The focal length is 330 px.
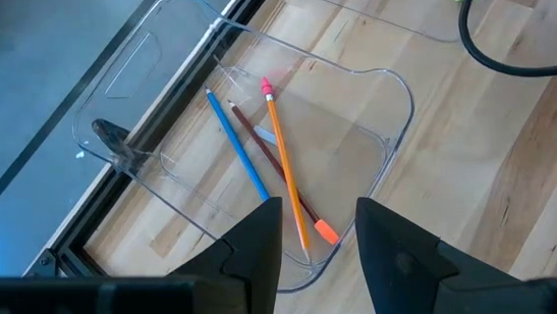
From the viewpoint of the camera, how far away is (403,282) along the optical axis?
71 millimetres

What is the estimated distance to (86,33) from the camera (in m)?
1.87

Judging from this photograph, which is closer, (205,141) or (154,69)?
(205,141)

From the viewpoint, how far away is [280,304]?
30.5cm

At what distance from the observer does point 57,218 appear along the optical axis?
155.1cm

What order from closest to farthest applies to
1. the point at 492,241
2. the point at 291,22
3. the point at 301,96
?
the point at 492,241, the point at 301,96, the point at 291,22

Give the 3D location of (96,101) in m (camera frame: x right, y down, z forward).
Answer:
(-0.243, -0.074, 0.451)

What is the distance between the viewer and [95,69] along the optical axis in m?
1.77

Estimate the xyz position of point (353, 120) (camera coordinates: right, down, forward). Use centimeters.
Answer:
(7.8, -3.7, 33.7)

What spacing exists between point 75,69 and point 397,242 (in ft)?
6.94

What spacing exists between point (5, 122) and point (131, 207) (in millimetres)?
1974

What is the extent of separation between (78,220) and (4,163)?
1814 millimetres

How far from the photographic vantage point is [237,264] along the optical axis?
0.06 meters

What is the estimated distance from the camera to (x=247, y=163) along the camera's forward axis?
34.8cm

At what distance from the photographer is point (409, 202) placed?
29.8 centimetres

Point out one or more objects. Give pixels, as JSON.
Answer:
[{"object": "clear bin", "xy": [374, 113]}]

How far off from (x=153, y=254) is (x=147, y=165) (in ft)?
0.33

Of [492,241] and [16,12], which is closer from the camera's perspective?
[492,241]
